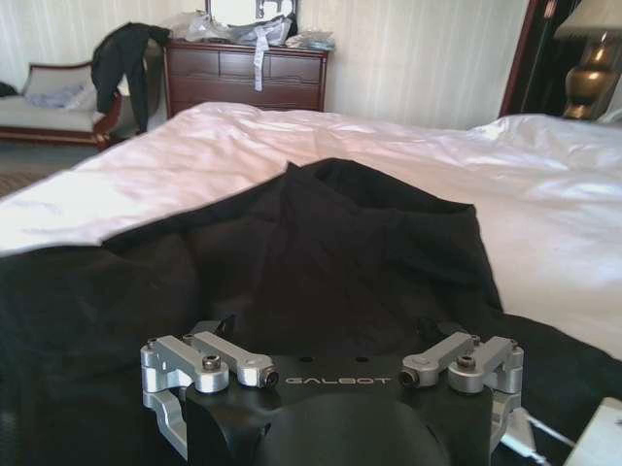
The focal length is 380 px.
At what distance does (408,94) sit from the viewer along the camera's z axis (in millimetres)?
3267

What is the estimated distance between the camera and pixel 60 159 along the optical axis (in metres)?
2.885

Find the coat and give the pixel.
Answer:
(321, 234)

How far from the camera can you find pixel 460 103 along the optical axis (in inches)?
129.81

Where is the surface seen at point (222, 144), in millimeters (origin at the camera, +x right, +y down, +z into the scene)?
(-188, -205, 850)

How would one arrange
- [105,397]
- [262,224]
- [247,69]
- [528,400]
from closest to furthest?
[105,397], [528,400], [262,224], [247,69]

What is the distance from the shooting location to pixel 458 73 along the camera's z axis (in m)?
3.198

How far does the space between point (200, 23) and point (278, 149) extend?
2.306m

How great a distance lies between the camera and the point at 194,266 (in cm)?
25.9

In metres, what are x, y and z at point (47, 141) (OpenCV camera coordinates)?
(-1.873, -0.684, 2.726)

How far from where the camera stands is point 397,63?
3.164 metres

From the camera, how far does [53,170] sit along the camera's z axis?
8.681 feet

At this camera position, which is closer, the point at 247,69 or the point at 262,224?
the point at 262,224

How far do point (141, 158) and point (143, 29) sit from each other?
7.251ft

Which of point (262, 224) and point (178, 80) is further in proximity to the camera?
point (178, 80)

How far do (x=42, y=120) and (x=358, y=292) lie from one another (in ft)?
10.051

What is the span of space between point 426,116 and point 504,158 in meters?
2.615

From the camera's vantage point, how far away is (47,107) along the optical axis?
2.618 m
